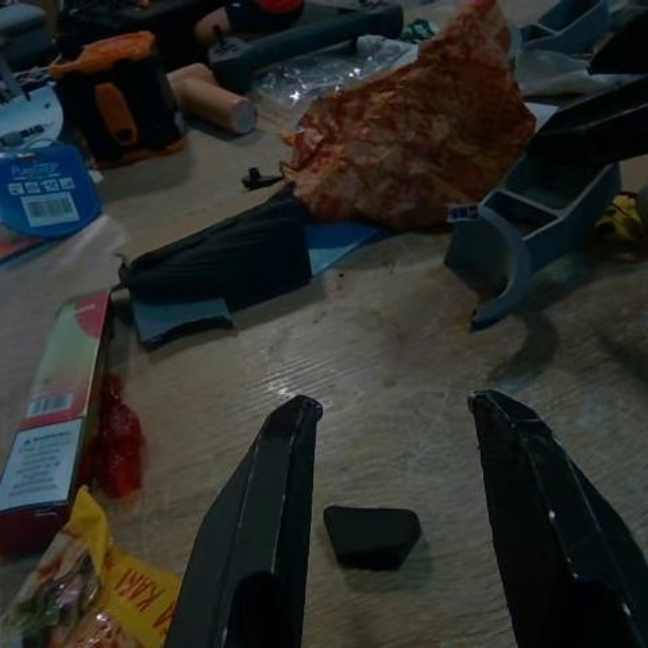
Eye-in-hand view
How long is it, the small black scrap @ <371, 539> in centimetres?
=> 2.9 centimetres.
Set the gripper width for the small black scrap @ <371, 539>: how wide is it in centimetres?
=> 1.9 centimetres.
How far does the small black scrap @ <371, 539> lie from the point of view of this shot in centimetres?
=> 18.6 centimetres.
